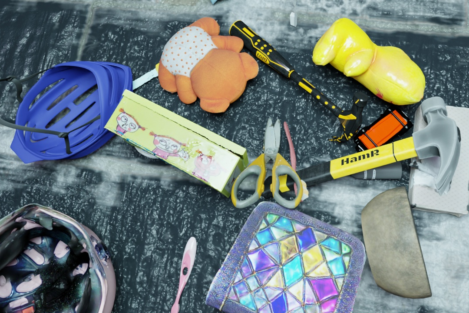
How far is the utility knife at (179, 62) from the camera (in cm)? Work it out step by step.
Edge pixels: (194, 26), (134, 90)
Physical size parallel to the image plane ≈ 17.2 cm
Apparent size = sqrt((194 - 134)^2 + (90 - 26)^2) = 88 px
Focal length ≈ 400 px
Depth = focal length * physical size / apparent size = 400 * 17.2 / 88 = 78.2 cm
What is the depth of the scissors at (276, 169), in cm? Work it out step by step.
Edge pixels: (278, 119), (278, 204)
Physical size parallel to the image plane ≈ 13.9 cm
Apparent size = 204 - 119 = 85 px
Depth = focal length * physical size / apparent size = 400 * 13.9 / 85 = 65.4 cm
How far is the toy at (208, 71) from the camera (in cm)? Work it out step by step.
Edge pixels: (169, 40), (241, 94)
Physical size parallel to the image plane ≈ 16.6 cm
Apparent size = sqrt((241 - 169)^2 + (94 - 40)^2) = 90 px
Depth = focal length * physical size / apparent size = 400 * 16.6 / 90 = 73.8 cm
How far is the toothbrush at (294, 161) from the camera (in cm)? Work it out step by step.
Edge pixels: (283, 123), (306, 199)
Physical size parallel to the image plane ≈ 13.3 cm
Apparent size = sqrt((306 - 283)^2 + (199 - 123)^2) = 79 px
Depth = focal length * physical size / apparent size = 400 * 13.3 / 79 = 67.3 cm
